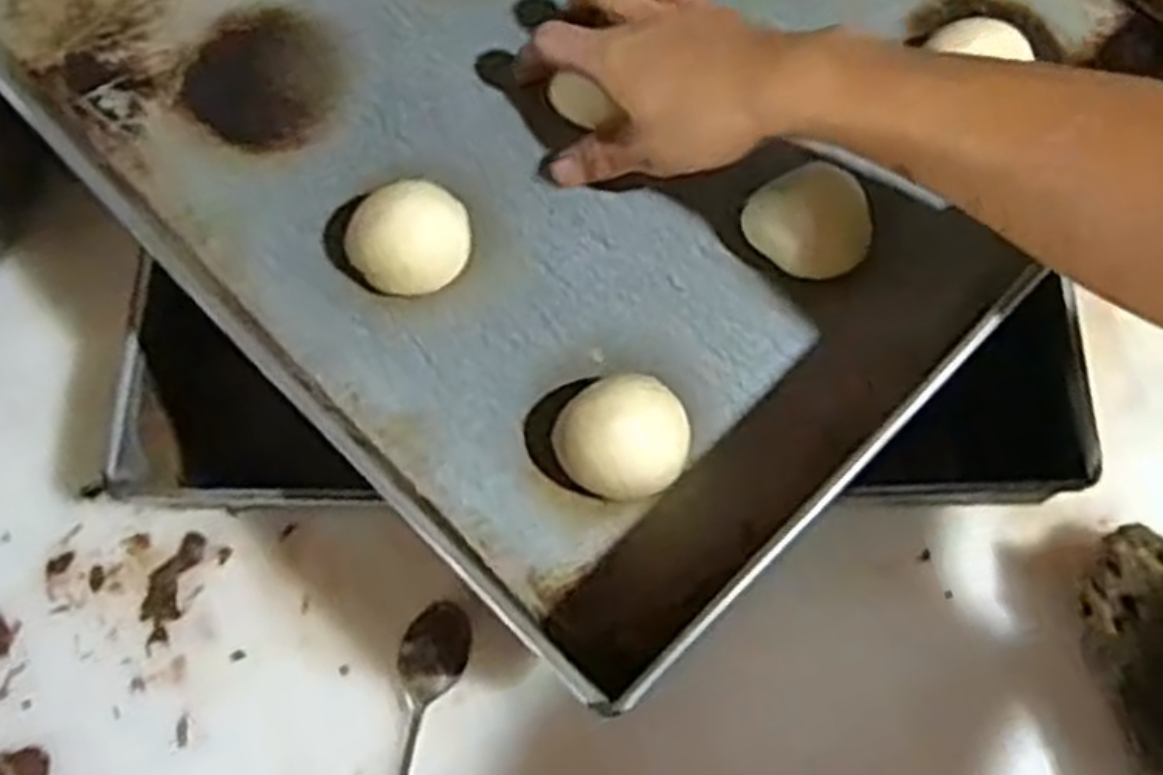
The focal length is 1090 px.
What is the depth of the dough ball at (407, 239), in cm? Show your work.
Opposite edges: (342, 240), (473, 240)
Actual span ≈ 5.6 cm
Span in the image = 473 − 342 = 131 px
Distance from the camera = focal length × actual span / span in the image = 1090 × 5.6 / 131 = 46.6 cm
